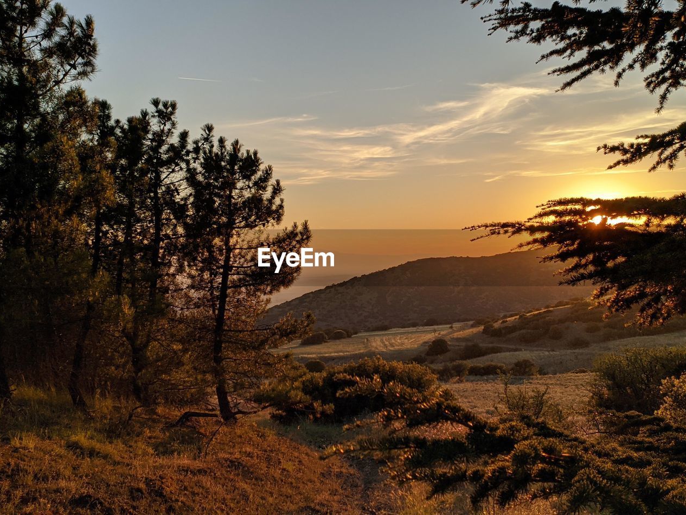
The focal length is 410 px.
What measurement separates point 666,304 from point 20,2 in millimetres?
15664

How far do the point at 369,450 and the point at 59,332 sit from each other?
480 inches

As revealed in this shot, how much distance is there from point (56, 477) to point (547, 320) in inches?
1940

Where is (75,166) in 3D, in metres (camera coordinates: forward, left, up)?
(11.02, 7.16, 2.44)

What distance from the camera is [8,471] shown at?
5.90 meters

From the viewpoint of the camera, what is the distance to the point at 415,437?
3.21m

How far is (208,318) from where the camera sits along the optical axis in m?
13.7

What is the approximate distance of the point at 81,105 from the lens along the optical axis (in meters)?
11.7

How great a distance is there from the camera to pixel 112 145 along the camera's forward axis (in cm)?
1279

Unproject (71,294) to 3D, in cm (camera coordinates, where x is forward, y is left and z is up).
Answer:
(1054, 695, -96)

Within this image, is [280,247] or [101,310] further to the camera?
[280,247]

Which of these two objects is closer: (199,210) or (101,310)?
(101,310)

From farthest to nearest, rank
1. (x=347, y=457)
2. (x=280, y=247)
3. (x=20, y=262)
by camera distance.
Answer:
(x=280, y=247), (x=347, y=457), (x=20, y=262)

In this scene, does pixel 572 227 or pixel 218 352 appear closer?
pixel 572 227

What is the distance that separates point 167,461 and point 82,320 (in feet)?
18.7

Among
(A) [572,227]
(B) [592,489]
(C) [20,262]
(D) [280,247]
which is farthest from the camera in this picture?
(D) [280,247]

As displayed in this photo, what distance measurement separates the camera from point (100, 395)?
13002mm

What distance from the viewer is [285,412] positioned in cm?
1516

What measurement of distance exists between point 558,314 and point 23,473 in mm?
53281

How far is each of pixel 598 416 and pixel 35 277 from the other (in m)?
15.3

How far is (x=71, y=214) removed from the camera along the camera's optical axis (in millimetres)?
11455

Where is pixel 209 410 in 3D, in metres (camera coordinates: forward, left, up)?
(14.46, 4.70, -5.38)

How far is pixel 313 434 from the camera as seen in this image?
13868 mm
